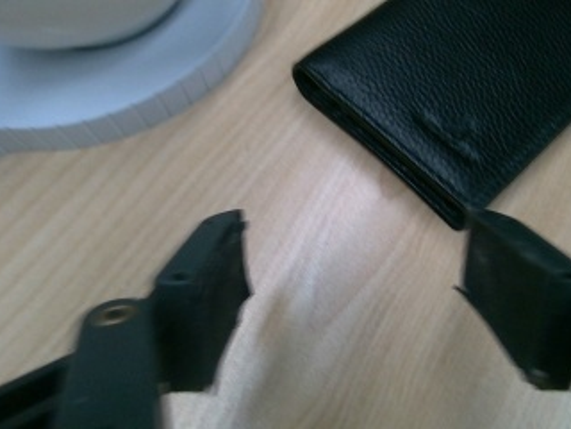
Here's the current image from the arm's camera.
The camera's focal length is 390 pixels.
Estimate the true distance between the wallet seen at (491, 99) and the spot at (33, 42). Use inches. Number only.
6.6

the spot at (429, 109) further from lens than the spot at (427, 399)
yep

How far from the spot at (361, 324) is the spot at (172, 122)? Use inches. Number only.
4.5

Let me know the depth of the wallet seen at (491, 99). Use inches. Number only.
5.6

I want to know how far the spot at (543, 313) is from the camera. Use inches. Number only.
2.7

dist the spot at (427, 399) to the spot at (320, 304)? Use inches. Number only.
1.8

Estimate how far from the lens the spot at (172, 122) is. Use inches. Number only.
6.7

